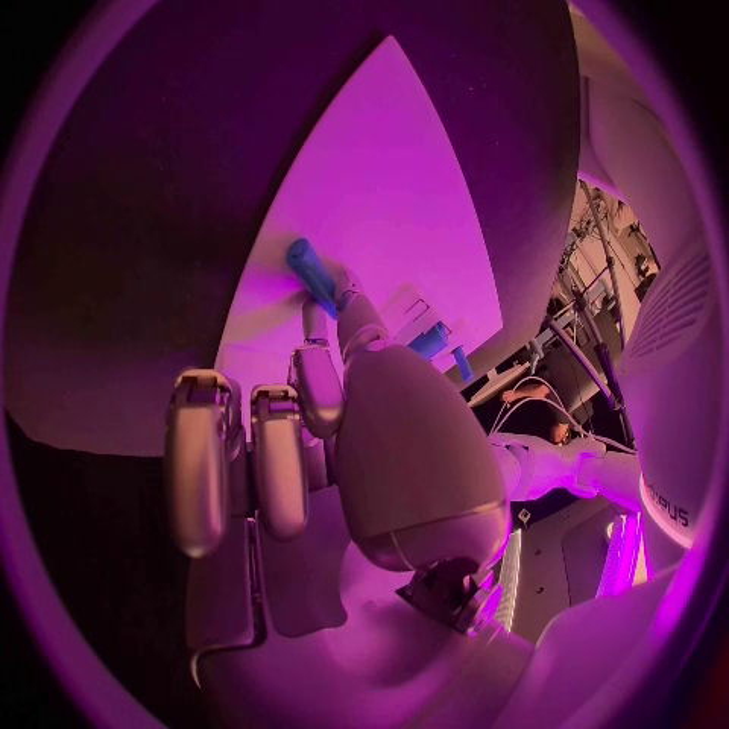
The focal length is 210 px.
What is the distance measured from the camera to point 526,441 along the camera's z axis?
325 millimetres

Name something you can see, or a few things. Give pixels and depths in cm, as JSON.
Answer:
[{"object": "small blue peg", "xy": [310, 275], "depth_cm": 10.4}]

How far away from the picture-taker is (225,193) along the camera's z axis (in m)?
0.068

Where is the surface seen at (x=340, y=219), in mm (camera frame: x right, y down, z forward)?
(-9, -60, 97)

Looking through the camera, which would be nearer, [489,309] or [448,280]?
[448,280]

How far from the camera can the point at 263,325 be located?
133mm

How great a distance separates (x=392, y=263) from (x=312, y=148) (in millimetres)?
81

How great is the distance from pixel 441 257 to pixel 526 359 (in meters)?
1.692

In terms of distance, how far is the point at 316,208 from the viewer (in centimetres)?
8.9

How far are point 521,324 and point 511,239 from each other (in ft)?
1.053

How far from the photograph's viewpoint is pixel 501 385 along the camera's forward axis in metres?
1.455

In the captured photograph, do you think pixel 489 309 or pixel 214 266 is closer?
pixel 214 266

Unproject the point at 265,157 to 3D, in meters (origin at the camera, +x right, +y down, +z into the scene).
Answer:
(-0.039, -0.069, 0.064)

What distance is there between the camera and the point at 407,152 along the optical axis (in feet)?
0.262

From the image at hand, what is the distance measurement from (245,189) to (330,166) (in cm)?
3.9

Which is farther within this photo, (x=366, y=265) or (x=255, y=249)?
(x=366, y=265)

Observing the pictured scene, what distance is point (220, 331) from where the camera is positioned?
12.3 centimetres

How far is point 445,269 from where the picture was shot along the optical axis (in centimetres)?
15.6
